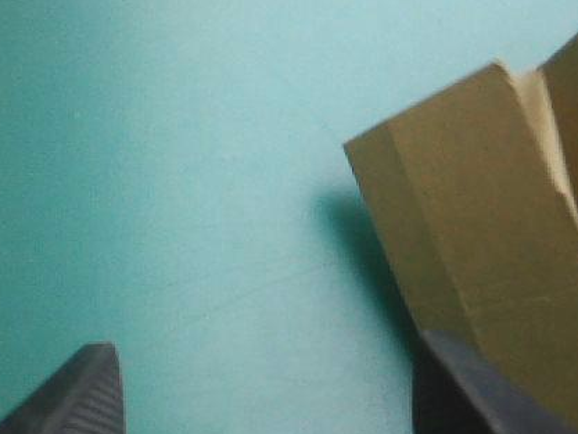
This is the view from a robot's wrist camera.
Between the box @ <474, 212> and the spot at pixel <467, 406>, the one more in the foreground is the spot at pixel <467, 406>.
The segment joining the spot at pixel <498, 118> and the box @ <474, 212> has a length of 4.0 cm.
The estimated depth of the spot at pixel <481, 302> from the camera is 29.6 cm.
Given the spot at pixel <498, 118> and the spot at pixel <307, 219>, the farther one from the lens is the spot at pixel <307, 219>.
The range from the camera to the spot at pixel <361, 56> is 41.6 cm.
